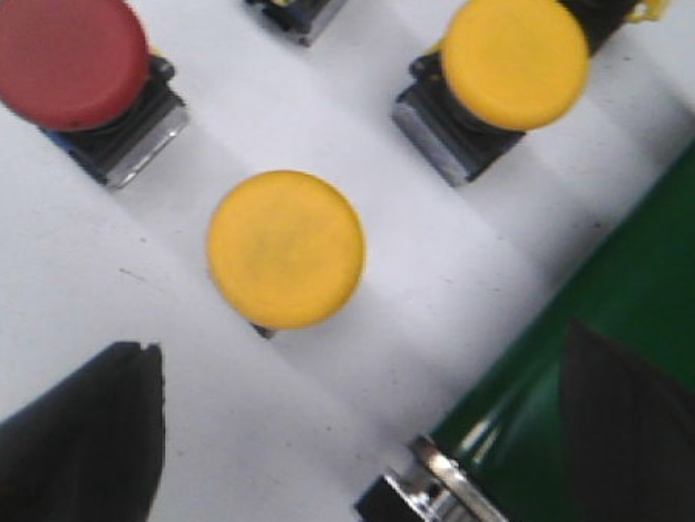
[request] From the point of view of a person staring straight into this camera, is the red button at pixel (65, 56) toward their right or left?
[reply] right
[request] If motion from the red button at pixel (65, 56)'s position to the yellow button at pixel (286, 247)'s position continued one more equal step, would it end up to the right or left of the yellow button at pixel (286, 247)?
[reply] right
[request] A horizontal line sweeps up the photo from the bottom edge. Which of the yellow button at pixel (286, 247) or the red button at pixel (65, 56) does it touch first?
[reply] the yellow button
